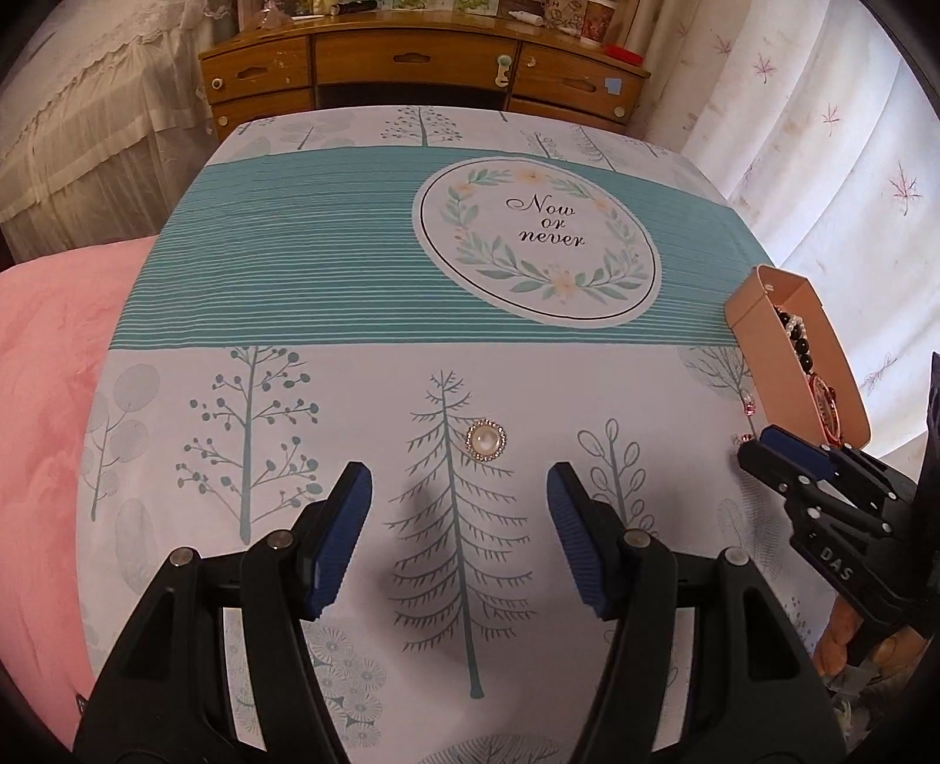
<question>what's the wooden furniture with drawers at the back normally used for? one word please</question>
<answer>storage</answer>
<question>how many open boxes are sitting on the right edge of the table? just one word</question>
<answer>one</answer>
<question>Jaw opening for the round pearl brooch at (486, 442) in centimeters?</question>
<answer>I'd say 2.2 centimeters.</answer>
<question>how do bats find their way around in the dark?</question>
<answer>many bats make high-pitched calls and listen for the echoes.</answer>
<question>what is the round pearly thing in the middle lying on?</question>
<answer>a tablecloth printed with trees</answer>
